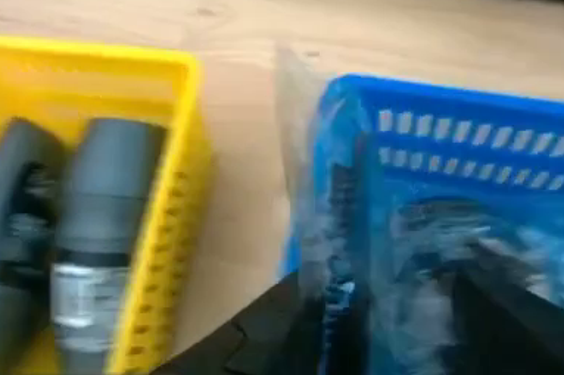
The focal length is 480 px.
What side-to-side motion aligns the claw with the blue tray at (530,122)? In centimetres, please. Return JSON. Positive means right.
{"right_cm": 5.8}

The blue tray at (530,122) is how far from the camera? In centimetres, please. Return JSON.
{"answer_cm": 17.0}

To get the blue tray at (530,122) straight ahead of the gripper, up or down in its camera view? Return JSON.
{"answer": "up"}

